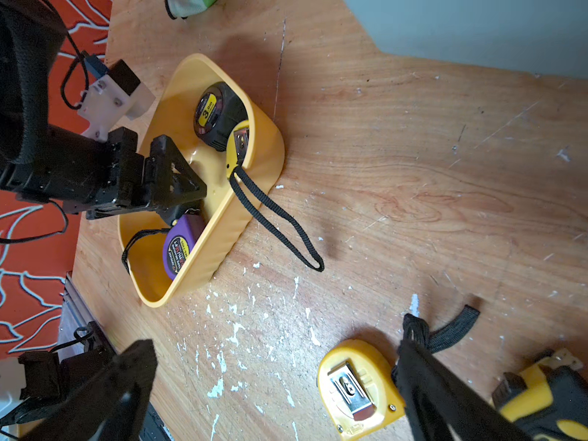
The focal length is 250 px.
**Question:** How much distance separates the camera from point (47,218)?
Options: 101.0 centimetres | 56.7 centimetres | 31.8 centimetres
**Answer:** 56.7 centimetres

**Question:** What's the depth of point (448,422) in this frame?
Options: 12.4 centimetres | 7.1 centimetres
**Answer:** 7.1 centimetres

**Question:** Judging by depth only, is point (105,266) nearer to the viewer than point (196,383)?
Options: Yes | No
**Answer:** No

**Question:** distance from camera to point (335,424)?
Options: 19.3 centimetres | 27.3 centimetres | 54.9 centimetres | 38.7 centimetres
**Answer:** 19.3 centimetres

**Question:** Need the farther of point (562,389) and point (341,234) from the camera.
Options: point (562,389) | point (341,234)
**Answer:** point (341,234)

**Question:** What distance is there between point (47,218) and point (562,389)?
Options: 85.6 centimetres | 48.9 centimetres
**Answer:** 85.6 centimetres

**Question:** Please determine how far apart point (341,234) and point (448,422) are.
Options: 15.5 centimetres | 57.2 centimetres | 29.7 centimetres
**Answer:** 15.5 centimetres

